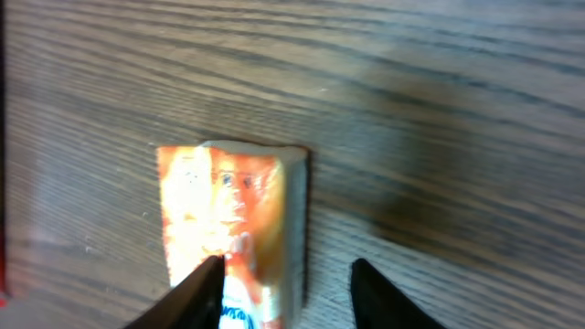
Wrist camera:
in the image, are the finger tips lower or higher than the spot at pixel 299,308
Higher.
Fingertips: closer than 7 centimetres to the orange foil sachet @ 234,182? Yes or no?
Yes.
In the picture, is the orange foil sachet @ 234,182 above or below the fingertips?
Above.
